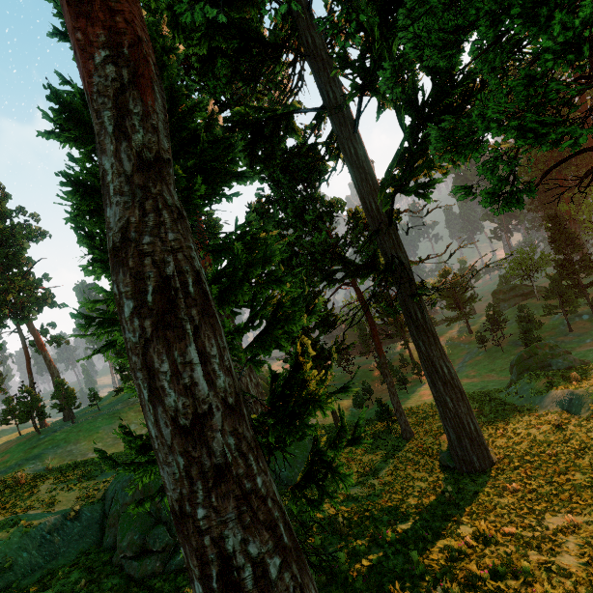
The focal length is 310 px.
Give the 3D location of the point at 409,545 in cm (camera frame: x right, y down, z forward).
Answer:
(396, 877, 1071)

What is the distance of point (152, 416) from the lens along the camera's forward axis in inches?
94.0

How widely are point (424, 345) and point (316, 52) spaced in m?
17.8

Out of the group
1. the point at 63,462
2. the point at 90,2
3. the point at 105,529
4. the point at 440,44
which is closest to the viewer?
the point at 90,2

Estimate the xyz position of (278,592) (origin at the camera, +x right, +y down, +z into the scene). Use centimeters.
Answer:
(-13, 217, 223)

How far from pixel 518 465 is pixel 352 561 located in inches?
443

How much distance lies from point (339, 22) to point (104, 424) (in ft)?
148

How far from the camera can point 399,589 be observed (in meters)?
7.98

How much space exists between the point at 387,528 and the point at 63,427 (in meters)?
43.0

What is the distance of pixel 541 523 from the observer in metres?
11.0

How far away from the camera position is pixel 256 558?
2246 mm

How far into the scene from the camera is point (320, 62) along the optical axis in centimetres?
1783

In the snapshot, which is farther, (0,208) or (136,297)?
(0,208)

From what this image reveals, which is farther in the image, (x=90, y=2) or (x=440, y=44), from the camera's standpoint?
(x=440, y=44)

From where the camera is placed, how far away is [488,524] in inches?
438

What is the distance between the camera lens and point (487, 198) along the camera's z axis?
8780 mm

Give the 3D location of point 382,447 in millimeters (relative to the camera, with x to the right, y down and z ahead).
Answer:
(7303, 12806, 25848)

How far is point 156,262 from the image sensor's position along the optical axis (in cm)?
242

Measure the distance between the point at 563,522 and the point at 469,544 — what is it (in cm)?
374

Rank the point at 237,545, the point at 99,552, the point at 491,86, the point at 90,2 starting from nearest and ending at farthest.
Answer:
the point at 237,545, the point at 90,2, the point at 491,86, the point at 99,552

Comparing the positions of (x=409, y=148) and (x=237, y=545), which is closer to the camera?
(x=237, y=545)

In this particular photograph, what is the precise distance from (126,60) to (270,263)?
12.2 ft

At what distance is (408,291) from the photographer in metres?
17.7
